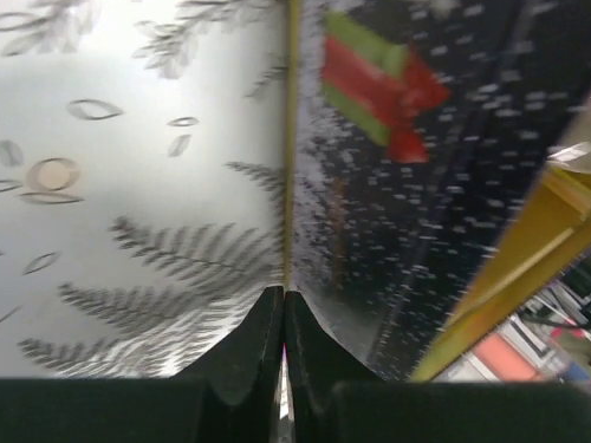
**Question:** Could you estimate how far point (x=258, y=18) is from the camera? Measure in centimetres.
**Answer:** 8.7cm

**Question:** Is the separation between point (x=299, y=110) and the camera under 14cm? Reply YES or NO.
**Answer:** YES

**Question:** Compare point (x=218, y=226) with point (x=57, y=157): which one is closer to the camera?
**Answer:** Point (x=57, y=157)

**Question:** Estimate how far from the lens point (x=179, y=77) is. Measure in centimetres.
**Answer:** 8.5cm

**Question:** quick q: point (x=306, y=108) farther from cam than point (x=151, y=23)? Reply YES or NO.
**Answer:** YES

